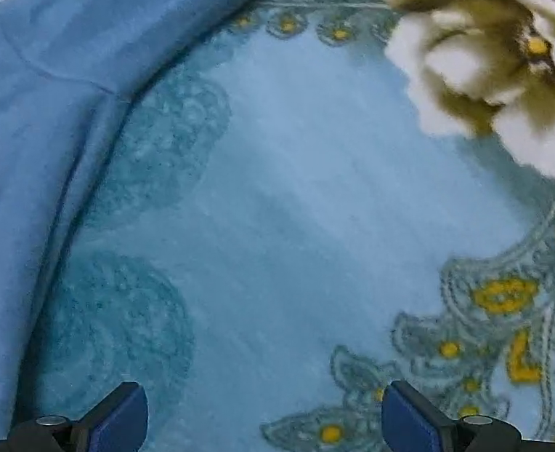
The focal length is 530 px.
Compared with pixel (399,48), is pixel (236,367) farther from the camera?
no

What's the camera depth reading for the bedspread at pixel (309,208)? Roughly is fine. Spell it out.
twenty-four centimetres

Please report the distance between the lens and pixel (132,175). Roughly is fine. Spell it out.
twenty-six centimetres

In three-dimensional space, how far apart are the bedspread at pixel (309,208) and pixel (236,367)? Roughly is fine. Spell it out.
eight centimetres

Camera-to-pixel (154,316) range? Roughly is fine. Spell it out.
twenty-three centimetres

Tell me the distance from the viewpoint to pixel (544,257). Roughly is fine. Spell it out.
twenty-two centimetres

